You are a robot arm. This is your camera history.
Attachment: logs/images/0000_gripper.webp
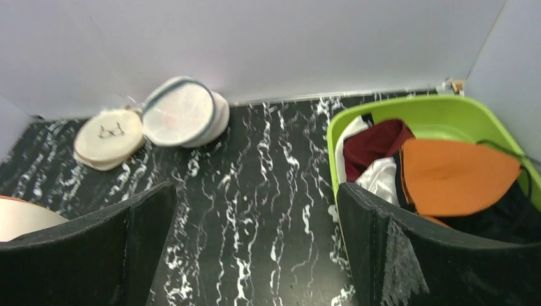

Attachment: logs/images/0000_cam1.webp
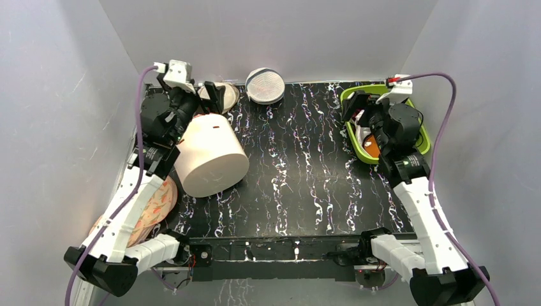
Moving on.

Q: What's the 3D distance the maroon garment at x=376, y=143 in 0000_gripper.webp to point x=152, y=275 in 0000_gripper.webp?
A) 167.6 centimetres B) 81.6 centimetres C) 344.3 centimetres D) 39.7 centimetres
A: D)
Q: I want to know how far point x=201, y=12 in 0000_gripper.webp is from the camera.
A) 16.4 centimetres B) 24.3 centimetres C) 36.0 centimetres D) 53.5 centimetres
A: D)
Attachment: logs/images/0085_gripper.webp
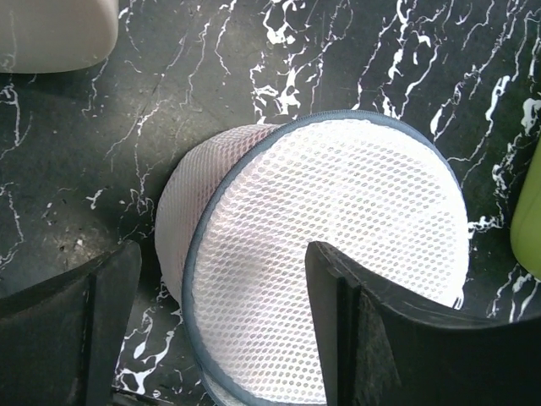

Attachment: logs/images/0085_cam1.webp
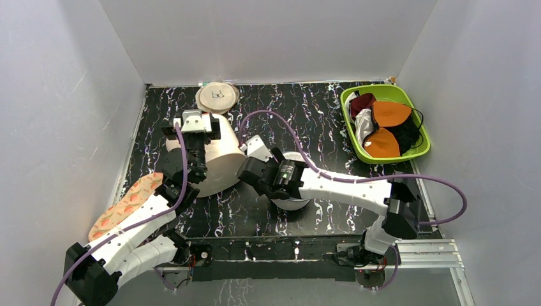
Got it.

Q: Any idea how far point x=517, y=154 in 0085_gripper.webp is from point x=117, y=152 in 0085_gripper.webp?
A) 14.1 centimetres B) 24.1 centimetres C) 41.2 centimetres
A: C)
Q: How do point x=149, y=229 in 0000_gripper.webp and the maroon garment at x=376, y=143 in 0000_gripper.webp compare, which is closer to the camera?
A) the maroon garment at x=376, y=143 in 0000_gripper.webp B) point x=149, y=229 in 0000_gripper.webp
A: B)
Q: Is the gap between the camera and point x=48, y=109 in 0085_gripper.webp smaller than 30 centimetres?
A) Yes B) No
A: A)
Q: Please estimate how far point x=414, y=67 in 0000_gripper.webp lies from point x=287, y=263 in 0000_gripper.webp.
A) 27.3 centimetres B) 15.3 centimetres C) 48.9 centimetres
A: C)
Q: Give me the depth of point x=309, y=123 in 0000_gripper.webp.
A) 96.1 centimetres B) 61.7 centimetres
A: B)
